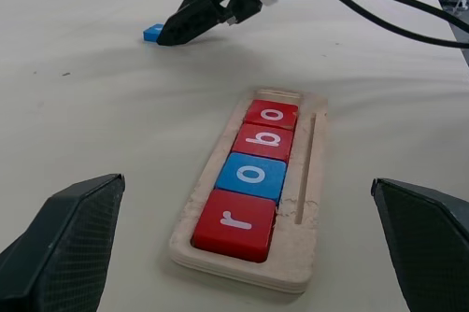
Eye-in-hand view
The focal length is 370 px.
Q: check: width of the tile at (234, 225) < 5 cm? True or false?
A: true
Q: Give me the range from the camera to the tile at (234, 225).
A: Estimated at 16 cm.
